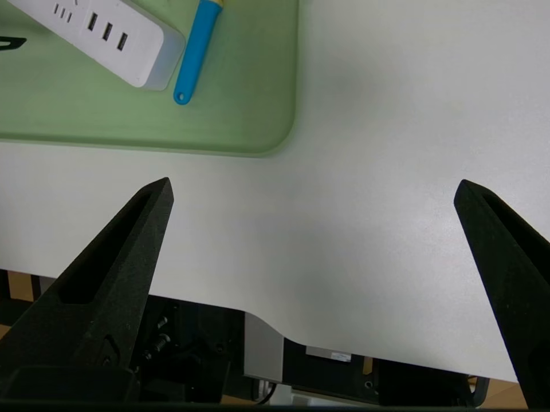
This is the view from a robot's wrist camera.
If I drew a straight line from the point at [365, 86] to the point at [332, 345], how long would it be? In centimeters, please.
21.7 centimeters.
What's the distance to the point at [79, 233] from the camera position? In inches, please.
14.4 inches.
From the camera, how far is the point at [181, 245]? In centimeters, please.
33.9 centimeters.
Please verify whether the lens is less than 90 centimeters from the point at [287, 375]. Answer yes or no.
Yes.
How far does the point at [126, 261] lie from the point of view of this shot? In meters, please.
0.085 meters.
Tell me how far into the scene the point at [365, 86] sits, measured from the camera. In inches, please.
10.5 inches.
